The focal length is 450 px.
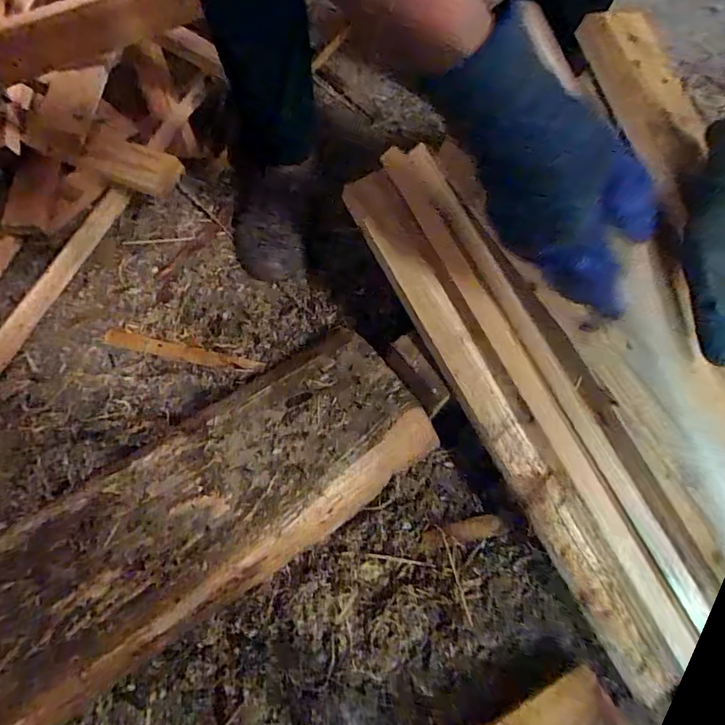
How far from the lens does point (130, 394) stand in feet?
1.553

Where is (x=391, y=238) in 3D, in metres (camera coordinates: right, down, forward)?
(0.026, -0.112, 0.409)

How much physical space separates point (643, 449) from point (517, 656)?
0.679ft

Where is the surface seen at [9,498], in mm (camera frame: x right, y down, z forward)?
(-329, 127, 426)

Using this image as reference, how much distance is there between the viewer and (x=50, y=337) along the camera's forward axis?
503mm

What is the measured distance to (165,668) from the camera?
1.214 ft

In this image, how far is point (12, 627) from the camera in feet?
1.103

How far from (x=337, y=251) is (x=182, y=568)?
0.365 metres

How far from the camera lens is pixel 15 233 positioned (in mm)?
516

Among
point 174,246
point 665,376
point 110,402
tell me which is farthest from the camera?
point 174,246

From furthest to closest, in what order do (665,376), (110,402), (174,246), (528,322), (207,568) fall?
(174,246) > (110,402) > (528,322) > (207,568) > (665,376)

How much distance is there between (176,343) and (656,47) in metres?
0.506

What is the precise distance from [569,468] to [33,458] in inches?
19.54

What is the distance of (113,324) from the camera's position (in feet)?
1.684

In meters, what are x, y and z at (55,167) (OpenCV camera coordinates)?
(-0.367, -0.234, 0.543)

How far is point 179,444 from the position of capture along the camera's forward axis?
405mm

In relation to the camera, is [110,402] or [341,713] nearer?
[341,713]

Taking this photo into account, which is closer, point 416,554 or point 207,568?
point 207,568

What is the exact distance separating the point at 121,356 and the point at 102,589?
0.241m

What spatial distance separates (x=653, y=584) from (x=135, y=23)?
75.0 cm

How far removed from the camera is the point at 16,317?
48.9 centimetres

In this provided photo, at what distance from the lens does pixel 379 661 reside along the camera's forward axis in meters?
0.374

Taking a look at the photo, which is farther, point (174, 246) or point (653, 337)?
point (174, 246)
